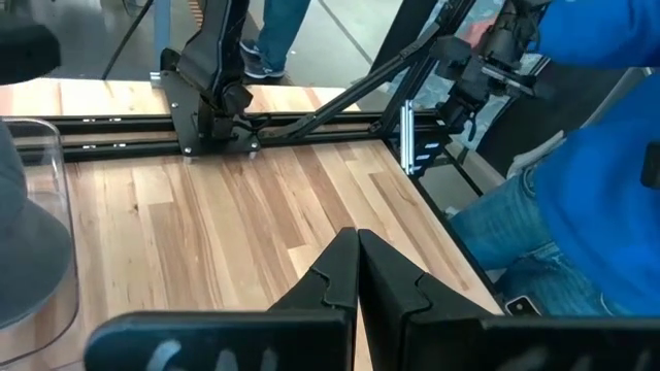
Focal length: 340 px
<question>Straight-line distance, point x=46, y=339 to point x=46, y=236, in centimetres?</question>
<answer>10.5 centimetres.</answer>
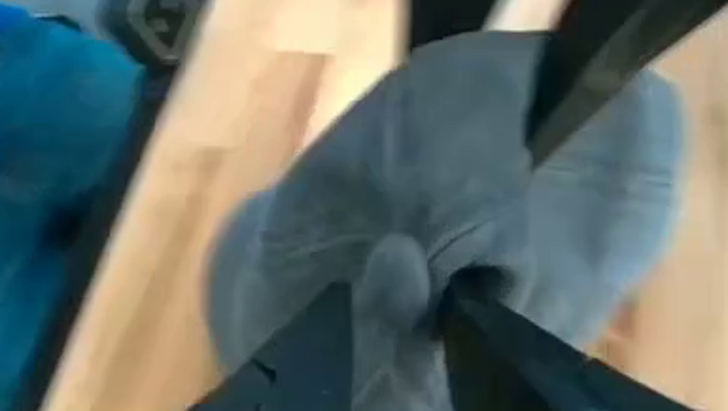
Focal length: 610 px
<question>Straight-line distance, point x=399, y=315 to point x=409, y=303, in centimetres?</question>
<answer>0.3 centimetres.</answer>
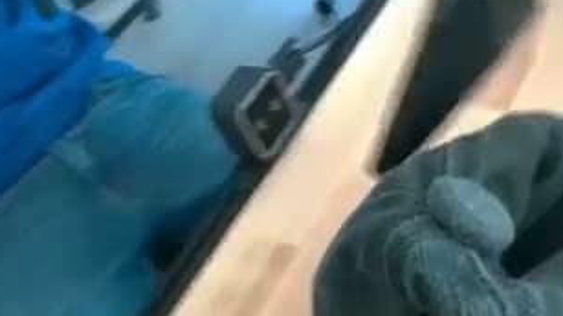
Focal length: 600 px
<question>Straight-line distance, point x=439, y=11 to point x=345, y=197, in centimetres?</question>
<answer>23.9 centimetres.</answer>
